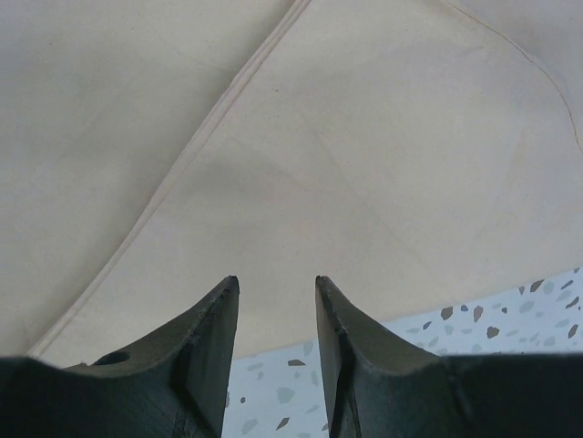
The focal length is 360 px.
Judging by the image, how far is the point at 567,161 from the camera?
12.53 inches

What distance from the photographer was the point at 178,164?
0.229 metres

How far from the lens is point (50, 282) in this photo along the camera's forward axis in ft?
0.771

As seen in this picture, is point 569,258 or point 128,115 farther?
point 569,258

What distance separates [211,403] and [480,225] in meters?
0.295

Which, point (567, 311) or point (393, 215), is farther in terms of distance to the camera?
point (567, 311)

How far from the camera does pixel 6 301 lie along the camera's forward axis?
9.14 inches

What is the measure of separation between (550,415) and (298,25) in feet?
0.764

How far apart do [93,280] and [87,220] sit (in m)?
0.045

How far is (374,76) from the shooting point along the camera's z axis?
242 millimetres

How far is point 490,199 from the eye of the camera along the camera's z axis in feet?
1.013

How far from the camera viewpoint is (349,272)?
0.957ft

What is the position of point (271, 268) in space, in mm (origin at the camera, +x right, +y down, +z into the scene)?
(-20, 36, 274)

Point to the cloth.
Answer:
[364, 164]

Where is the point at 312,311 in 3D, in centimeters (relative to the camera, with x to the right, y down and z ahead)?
(1.3, 7.6, 30.1)

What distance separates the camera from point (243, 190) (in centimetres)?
24.6

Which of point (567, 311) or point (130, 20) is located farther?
point (567, 311)

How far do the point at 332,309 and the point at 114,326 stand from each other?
0.218 m
